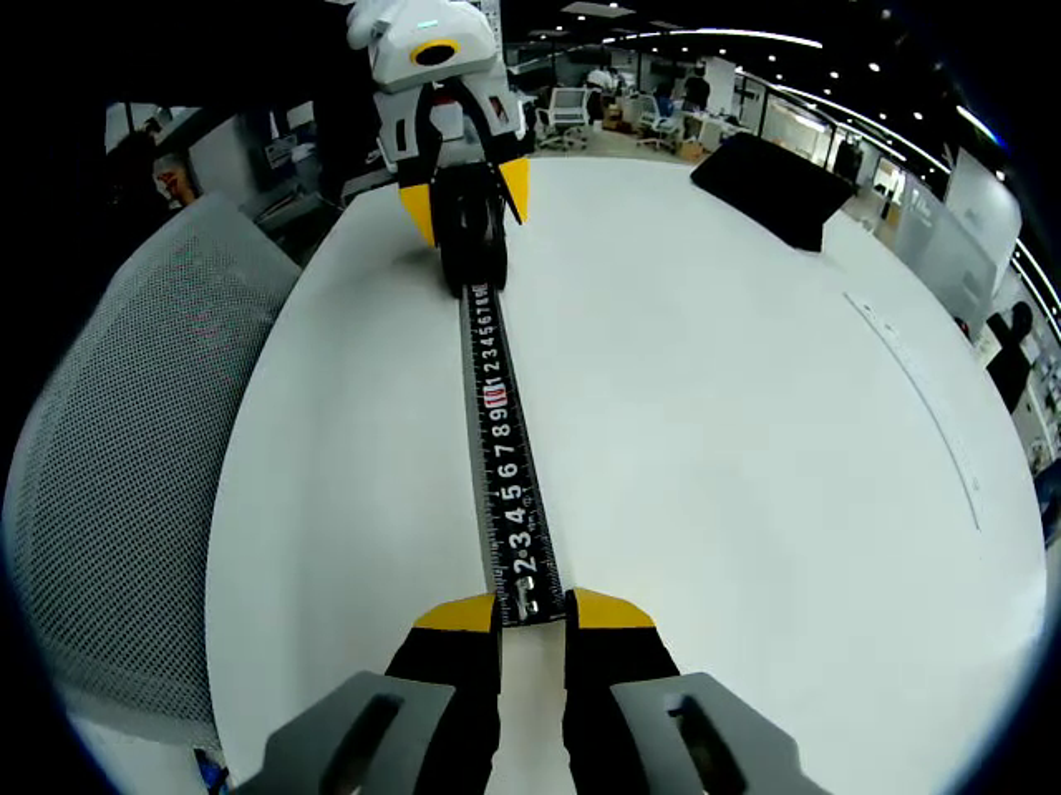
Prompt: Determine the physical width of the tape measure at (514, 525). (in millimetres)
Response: 26

